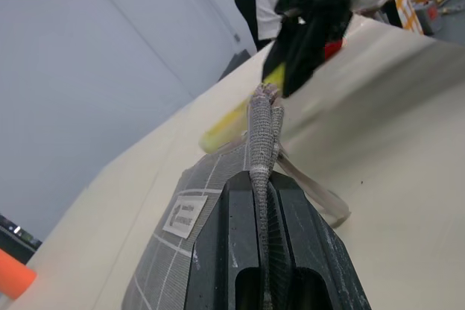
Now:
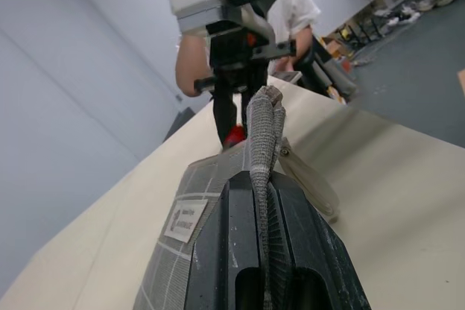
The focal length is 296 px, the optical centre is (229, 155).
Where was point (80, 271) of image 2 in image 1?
[133, 195]
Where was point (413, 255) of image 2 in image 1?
out of view
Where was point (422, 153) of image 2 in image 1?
out of view
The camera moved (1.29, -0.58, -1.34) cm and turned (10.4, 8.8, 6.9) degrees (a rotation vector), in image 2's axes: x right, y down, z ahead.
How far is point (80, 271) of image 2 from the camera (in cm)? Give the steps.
Same point in image 1: (133, 195)
Lens distortion: small
Without the rotation = (133, 195) rotated by (-10.4, -8.8, -6.9) degrees = (83, 272)
Parallax in x = 83 - 80 = 3 px, too small to triangulate
Depth by eye ≈ 45.7 cm
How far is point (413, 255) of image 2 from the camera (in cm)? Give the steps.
Same point in image 1: out of view, so can't triangulate
Depth by eye ≈ 13.8 cm
